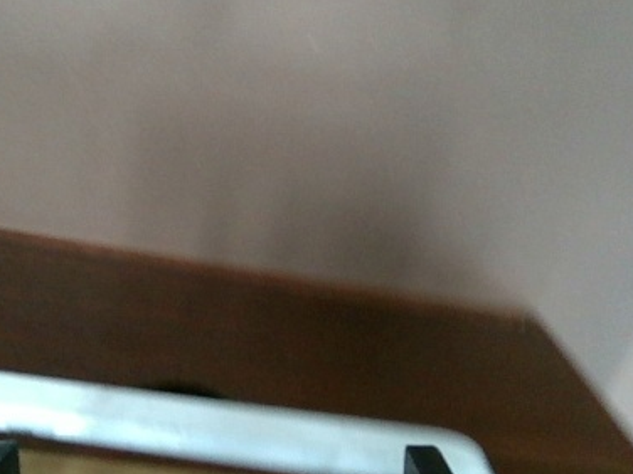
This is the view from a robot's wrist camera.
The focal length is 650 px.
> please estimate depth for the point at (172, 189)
29.3 cm
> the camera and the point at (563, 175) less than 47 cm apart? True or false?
True
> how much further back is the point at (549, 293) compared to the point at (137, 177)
5.2 cm
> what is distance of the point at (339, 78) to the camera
28.1 cm
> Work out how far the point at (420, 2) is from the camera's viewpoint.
27.1 cm
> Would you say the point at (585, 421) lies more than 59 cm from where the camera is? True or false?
False
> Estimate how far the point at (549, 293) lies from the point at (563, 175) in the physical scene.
6.3 cm
